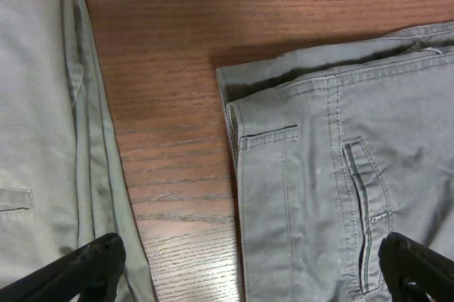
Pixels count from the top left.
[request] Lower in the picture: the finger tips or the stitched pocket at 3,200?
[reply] the finger tips
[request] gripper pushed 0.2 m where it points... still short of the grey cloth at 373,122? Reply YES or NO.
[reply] NO
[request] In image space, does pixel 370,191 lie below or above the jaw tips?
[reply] above
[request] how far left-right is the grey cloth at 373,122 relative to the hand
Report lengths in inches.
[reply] right 3.9 in
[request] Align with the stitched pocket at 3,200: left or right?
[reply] left
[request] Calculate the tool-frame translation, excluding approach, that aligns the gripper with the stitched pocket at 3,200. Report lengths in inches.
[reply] left 6.1 in, down 1.2 in
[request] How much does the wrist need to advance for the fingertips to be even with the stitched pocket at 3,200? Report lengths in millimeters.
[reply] 67 mm
